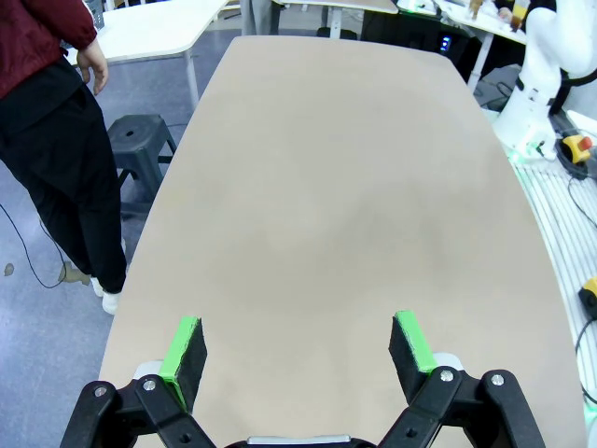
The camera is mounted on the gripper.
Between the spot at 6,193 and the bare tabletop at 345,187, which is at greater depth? The farther one is the spot at 6,193.
